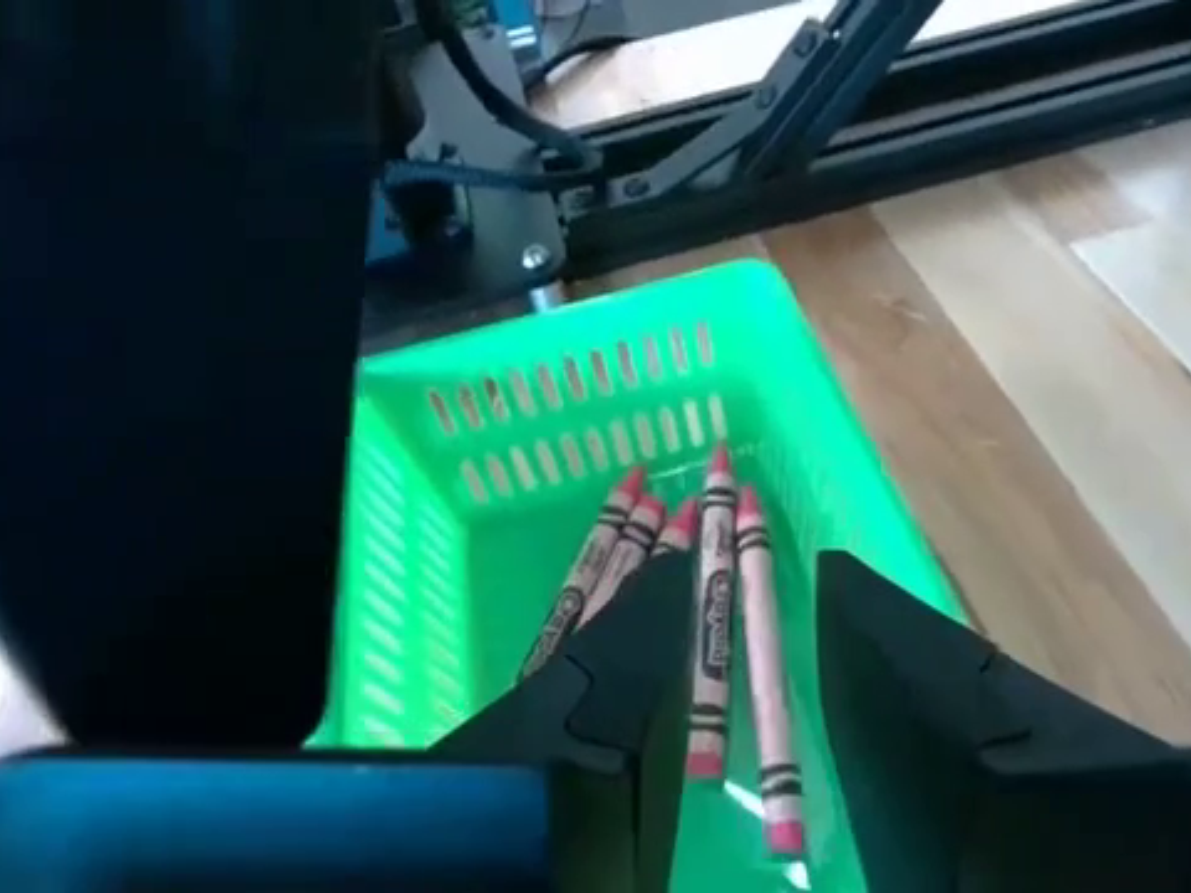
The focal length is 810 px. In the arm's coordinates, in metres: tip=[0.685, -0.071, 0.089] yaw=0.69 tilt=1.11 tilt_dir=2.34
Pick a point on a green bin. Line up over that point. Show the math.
Green bin: at (423, 532)
Spot straight below the gripper: (797, 790)
Offset right in the picture ≈ -0.089 m
Offset up in the picture ≈ 0.065 m
Picture right, in the arm's axes = (cos(yaw), sin(yaw)) = (cos(0.69), sin(0.69)) = (0.771, 0.637)
Picture up, in the arm's axes = (-sin(yaw), cos(yaw)) = (-0.637, 0.771)
Move = offset right · picture right + offset up · picture up = -0.089 · (0.771, 0.637) + 0.065 · (-0.637, 0.771) = (-0.110, -0.007) m
New position = tip + move = (0.685, -0.071) + (-0.110, -0.007) = (0.575, -0.078) m
Length of the move = √((-0.110)² + (-0.007)²) = 0.110 m
Lined up to begin with (within 0.02 m)? 0.110 ≥ 0.02, so no
